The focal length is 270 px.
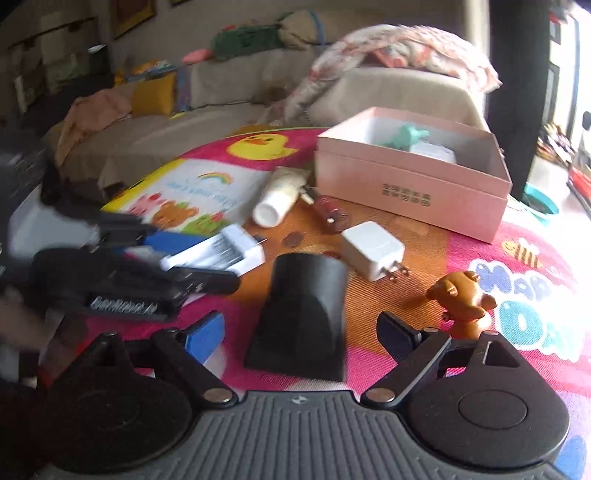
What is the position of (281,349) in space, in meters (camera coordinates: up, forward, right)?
(-0.055, 0.144, -0.010)

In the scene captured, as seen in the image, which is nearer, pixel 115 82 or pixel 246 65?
pixel 246 65

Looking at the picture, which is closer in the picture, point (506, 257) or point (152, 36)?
point (506, 257)

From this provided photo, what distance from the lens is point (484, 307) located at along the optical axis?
0.14m

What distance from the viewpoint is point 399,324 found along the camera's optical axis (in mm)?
111

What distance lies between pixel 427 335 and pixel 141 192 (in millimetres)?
390

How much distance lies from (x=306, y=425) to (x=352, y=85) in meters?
0.54

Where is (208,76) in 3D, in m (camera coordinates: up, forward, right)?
(0.930, 1.214, -0.486)

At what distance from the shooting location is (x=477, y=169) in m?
0.34

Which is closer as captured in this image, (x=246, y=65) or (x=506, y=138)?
(x=506, y=138)

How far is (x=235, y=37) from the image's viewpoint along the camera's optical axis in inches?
39.41

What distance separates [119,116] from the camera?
4.768 ft

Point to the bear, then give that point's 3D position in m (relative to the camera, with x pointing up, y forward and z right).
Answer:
(461, 299), at (-0.030, 0.144, 0.098)

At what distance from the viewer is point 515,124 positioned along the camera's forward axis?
67.7cm

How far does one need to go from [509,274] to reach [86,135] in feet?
6.91

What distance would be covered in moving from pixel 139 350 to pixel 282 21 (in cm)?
132.4

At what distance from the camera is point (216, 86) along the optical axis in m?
1.23

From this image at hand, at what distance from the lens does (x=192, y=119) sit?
3.222 feet
